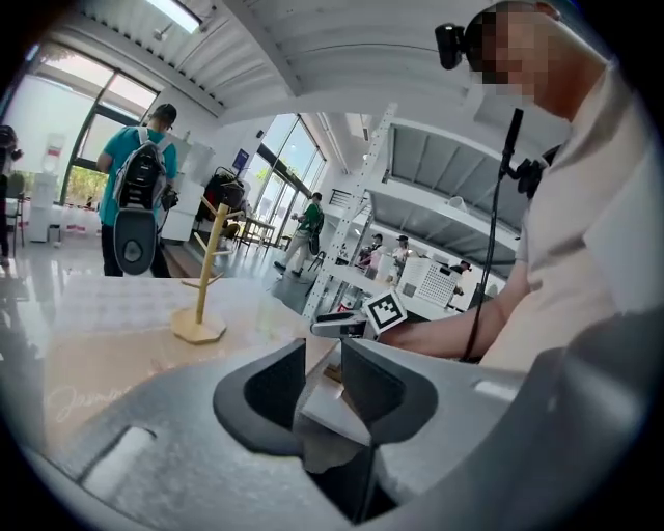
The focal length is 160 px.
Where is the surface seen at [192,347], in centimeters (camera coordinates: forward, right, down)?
(27.7, -32.8, 20.2)

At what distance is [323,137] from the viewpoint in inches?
182.88

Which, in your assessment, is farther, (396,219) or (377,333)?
(396,219)

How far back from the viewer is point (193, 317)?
1.163 ft

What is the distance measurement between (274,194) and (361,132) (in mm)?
3410

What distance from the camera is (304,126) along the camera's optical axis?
4116 millimetres

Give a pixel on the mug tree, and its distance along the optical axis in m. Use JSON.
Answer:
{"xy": [204, 275], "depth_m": 0.340}

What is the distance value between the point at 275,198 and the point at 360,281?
16.156 feet

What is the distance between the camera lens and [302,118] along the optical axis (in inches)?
152.33

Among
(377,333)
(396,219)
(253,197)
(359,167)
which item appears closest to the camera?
(377,333)

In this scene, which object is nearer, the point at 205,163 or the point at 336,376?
the point at 336,376

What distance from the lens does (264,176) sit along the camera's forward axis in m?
3.899

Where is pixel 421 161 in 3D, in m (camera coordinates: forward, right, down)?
(0.849, 0.615, -0.686)

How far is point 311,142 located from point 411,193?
19.469 ft

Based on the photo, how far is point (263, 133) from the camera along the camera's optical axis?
9.676 ft

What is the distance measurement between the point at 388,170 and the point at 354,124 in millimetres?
4381

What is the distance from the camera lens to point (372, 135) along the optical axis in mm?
3873

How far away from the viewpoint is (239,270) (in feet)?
7.546
